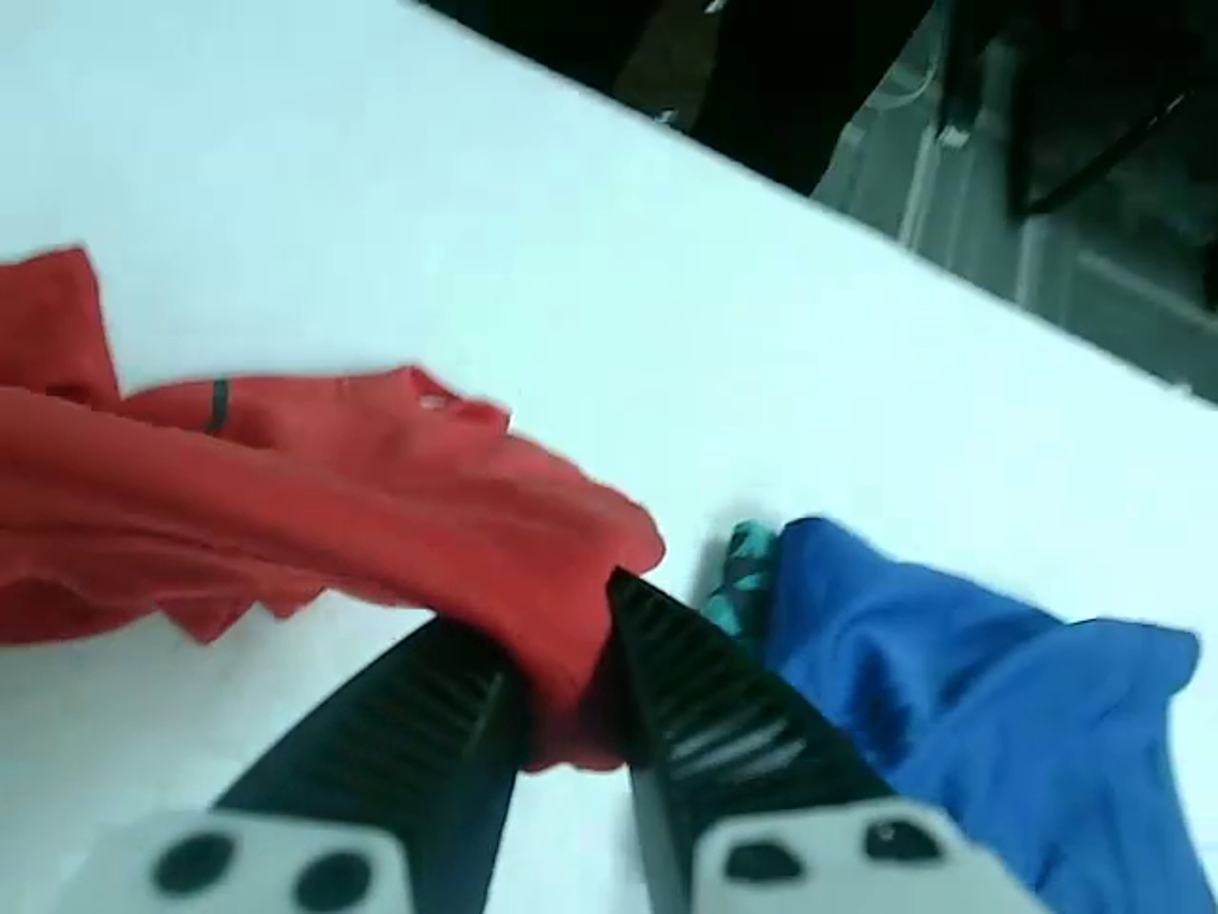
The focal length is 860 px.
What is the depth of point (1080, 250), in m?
1.510
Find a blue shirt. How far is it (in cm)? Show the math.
Pixel: (952, 686)
Opposite edges: (768, 663), (1176, 788)
Apparent span = √((1176 − 768)² + (788 − 663)²) = 427 px
Real span ≈ 15.0 cm
Depth = focal length × real span ÷ apparent span = 860 × 15.0 ÷ 427 = 30.2 cm
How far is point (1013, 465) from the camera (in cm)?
39.3
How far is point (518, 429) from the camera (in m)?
0.333
